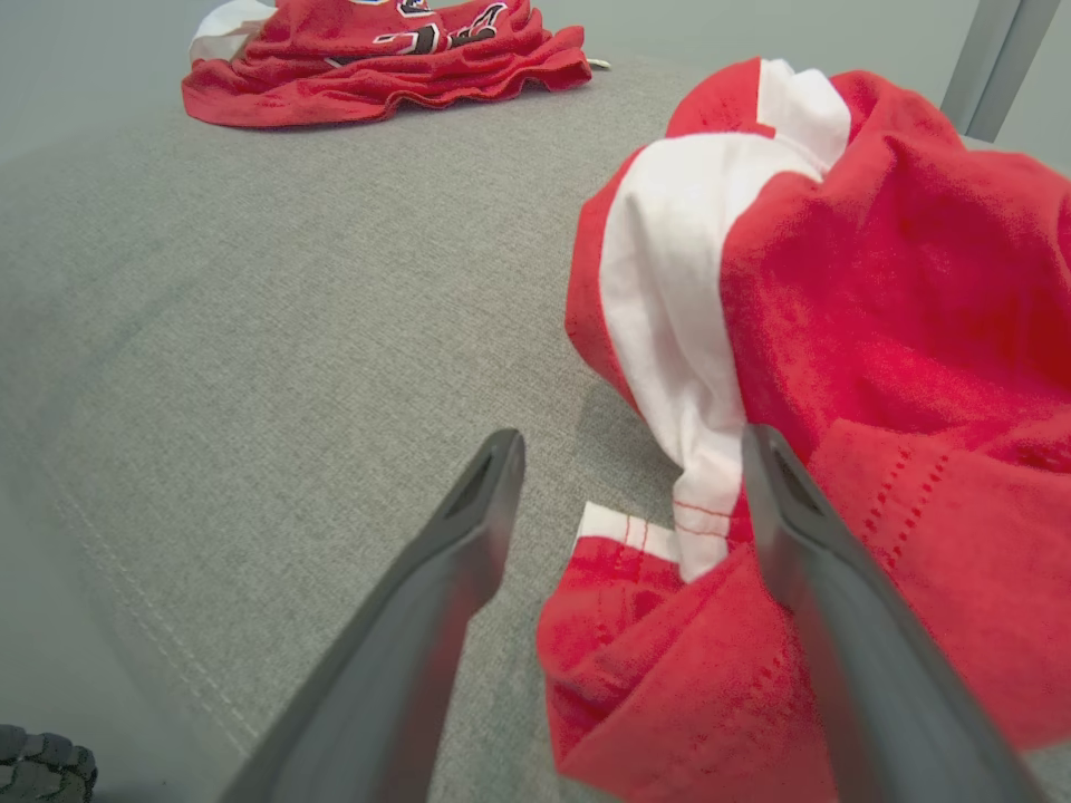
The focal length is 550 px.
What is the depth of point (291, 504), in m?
0.165
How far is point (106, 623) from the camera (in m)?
0.153
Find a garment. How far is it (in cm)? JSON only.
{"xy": [341, 57], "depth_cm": 32.0}
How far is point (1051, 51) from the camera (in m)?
0.509
